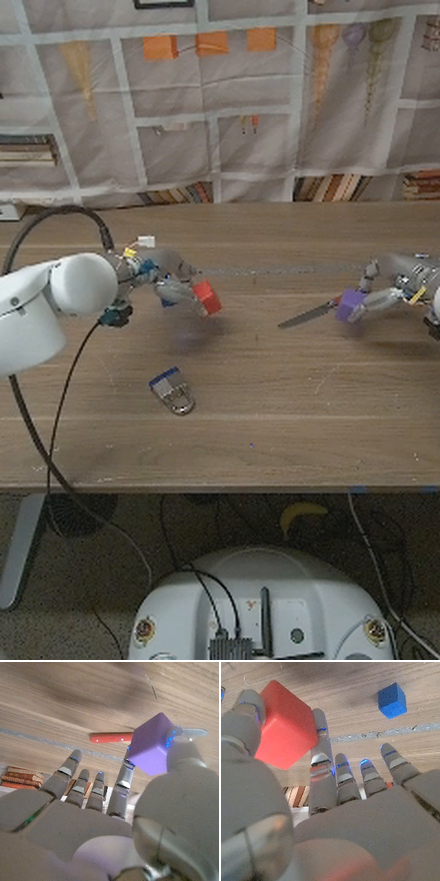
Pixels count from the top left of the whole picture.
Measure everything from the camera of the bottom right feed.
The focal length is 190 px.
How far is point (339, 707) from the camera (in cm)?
26.4
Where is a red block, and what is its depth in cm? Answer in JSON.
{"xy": [282, 726], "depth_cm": 12.6}
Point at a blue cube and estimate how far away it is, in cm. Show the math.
Location: (391, 699)
Opposite edges: (377, 706), (404, 696)
Size in pixels = √((404 − 377)² + (706 − 696)²) = 29 px
Actual size ≈ 3.2 cm
Depth = focal length × actual size / size in pixels = 190 × 3.2 / 29 = 21.0 cm
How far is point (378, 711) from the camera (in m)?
0.267
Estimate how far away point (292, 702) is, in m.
0.145
